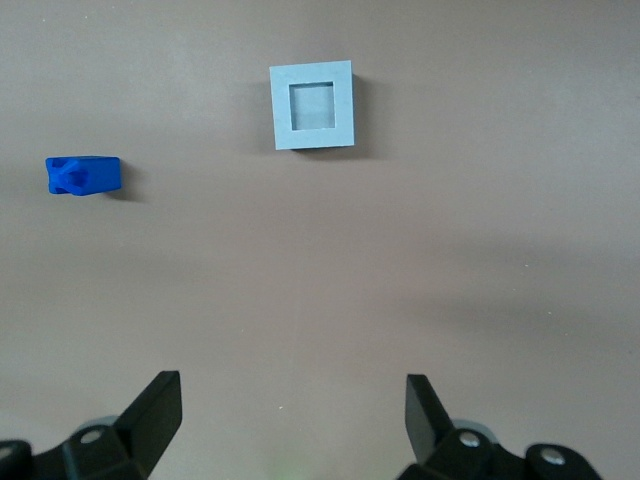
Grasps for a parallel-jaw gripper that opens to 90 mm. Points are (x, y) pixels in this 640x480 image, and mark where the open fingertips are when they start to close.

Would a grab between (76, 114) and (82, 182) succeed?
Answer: No

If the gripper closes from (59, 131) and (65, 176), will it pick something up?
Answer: No

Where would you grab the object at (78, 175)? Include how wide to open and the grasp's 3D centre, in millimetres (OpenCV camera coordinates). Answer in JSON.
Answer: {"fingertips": [[63, 149], [87, 204]], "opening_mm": 75, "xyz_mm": [-325, -83, 498]}

